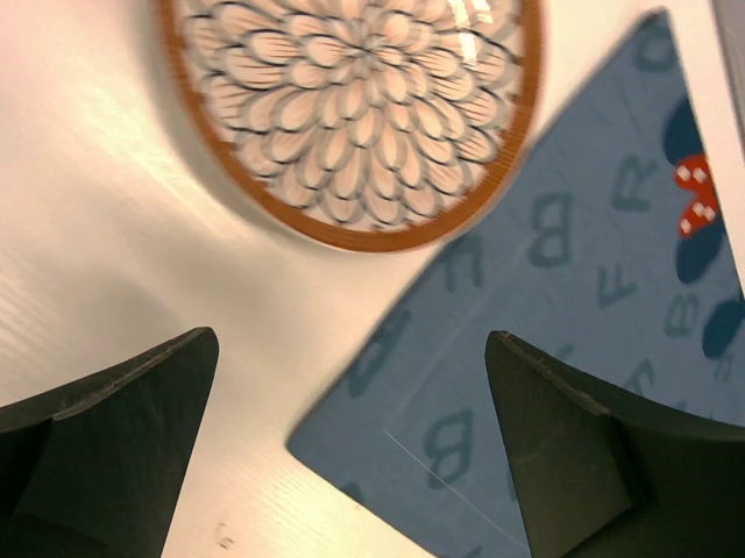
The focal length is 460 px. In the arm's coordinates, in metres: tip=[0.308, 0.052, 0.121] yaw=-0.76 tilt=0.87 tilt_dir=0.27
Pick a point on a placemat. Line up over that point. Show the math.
Placemat: at (601, 262)
Where the gripper would land: (254, 290)
Error right in the picture ≈ 0.287 m
Error up in the picture ≈ 0.000 m
Picture right, in the arm's axes = (cos(yaw), sin(yaw)) = (cos(-0.76), sin(-0.76)) = (0.725, -0.689)
Picture up, in the arm's axes = (-sin(yaw), cos(yaw)) = (0.689, 0.725)
Move = error right × picture right + error up × picture up = 0.287 × (0.725, -0.689) + 0.000 × (0.689, 0.725) = (0.208, -0.198) m
Target = tip + move = (0.308, 0.052) + (0.208, -0.198) = (0.516, -0.146) m
Length of the move = √(0.208² + (-0.198)²) = 0.287 m
Already lined up (within 0.02 m)? 0.287 ≥ 0.02, so no
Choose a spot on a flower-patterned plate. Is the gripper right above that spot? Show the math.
Flower-patterned plate: at (370, 119)
Where the gripper would land: (254, 290)
Error right in the picture ≈ 0.066 m
Error up in the picture ≈ 0.090 m
Picture right, in the arm's axes = (cos(yaw), sin(yaw)) = (cos(-0.76), sin(-0.76)) = (0.725, -0.689)
Picture up, in the arm's axes = (-sin(yaw), cos(yaw)) = (0.689, 0.725)
Move = error right × picture right + error up × picture up = 0.066 × (0.725, -0.689) + 0.090 × (0.689, 0.725) = (0.110, 0.020) m
Target = tip + move = (0.308, 0.052) + (0.110, 0.020) = (0.418, 0.072) m
Length of the move = √(0.110² + 0.020²) = 0.112 m
Lined up (within 0.02 m)? 0.112 ≥ 0.02, so no
